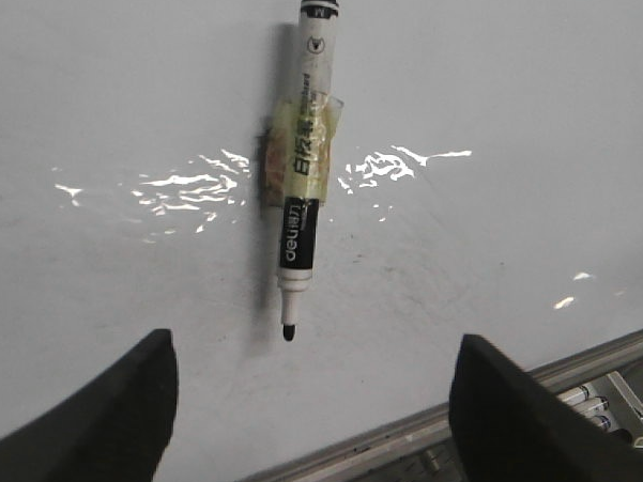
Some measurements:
Which is further into the scene, point (x=623, y=308) or point (x=28, y=375)?

Point (x=623, y=308) is deeper.

Tell me the distance between point (x=28, y=375) and point (x=308, y=330). (in centimetres)

11.2 cm

Point (x=437, y=331) vs point (x=150, y=381): is the first one nearer the camera?

no

Report the depth value at point (x=420, y=262). (in centimetres)

Estimated at 27.1 cm.

Guess how far point (x=308, y=330) is from the lens. (in centimetres)

24.5 cm or so.

